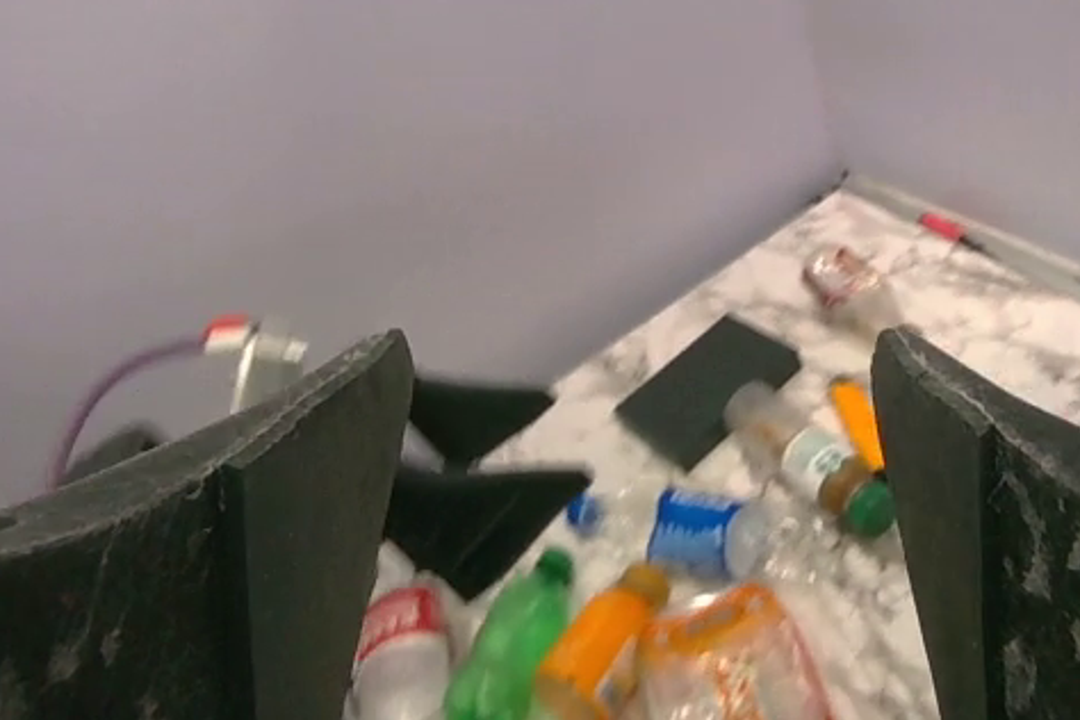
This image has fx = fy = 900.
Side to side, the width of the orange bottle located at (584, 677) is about 2.0 in.
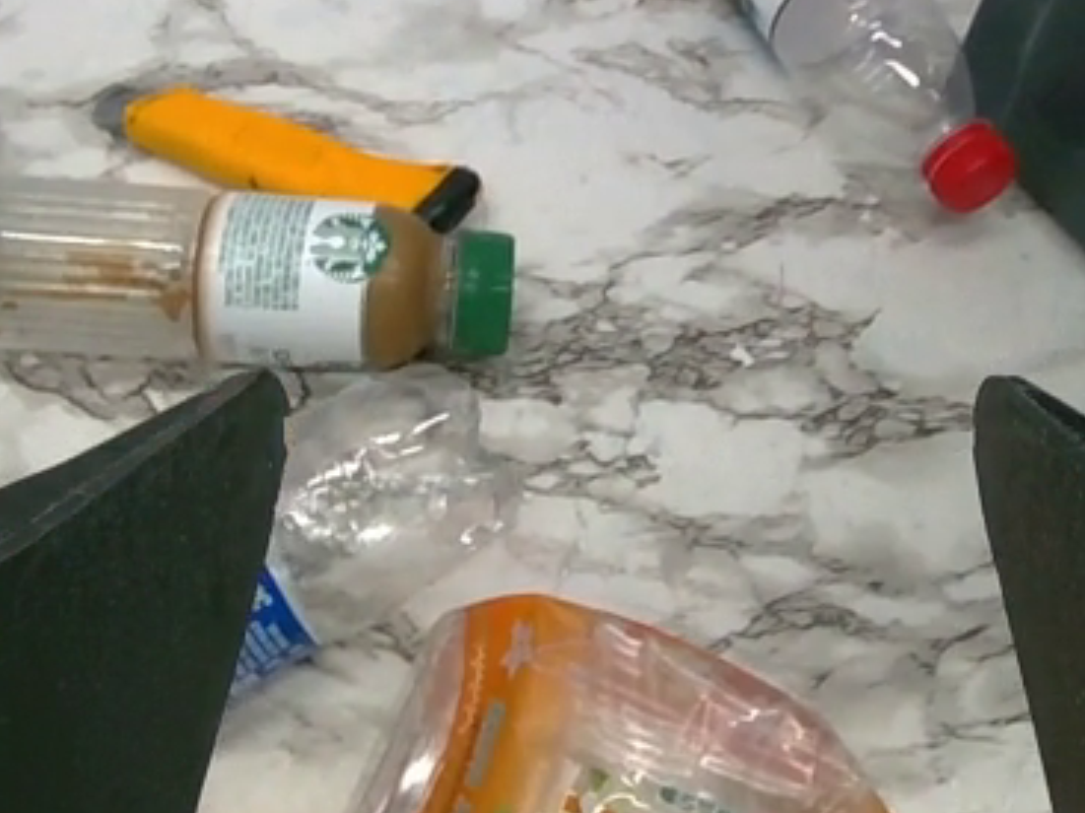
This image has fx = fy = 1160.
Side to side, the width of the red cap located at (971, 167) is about 1.3 in.
